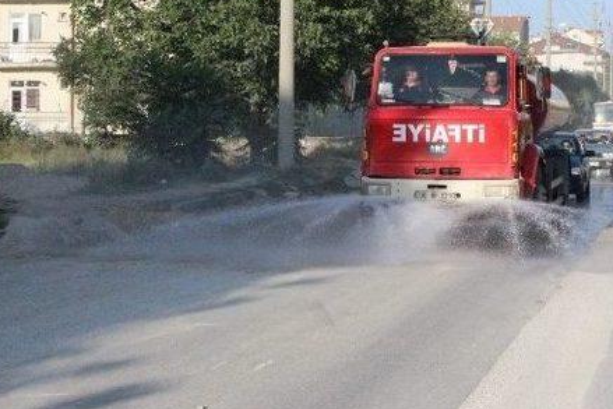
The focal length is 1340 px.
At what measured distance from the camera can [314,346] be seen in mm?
10219

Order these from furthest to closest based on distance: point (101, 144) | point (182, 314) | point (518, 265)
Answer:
point (101, 144), point (518, 265), point (182, 314)

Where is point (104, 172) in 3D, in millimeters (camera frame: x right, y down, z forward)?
(-4284, -681, 28483)

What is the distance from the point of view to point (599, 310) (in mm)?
12387

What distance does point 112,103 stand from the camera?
29.7m

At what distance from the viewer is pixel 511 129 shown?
60.9 ft

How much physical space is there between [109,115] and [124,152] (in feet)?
8.39

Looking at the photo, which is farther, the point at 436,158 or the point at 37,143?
the point at 37,143

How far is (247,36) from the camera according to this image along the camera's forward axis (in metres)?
30.3

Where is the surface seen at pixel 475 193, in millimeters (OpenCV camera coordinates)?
(2346, -155, 18530)

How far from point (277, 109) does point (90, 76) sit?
15.5 feet

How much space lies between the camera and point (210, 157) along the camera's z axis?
1184 inches

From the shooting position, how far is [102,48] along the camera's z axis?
3154 cm

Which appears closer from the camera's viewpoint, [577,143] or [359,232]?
[359,232]

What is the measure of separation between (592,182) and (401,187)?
22139 mm

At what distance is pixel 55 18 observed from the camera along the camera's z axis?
6025 centimetres

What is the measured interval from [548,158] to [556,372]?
1341cm

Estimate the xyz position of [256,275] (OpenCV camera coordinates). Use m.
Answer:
(-0.55, 0.77, 14.58)

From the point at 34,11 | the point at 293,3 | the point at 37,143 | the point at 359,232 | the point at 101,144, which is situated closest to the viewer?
the point at 359,232

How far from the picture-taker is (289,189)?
27.2 metres

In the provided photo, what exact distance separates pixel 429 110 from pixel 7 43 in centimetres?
4504

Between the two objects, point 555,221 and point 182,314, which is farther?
point 555,221

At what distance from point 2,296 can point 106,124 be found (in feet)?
58.5
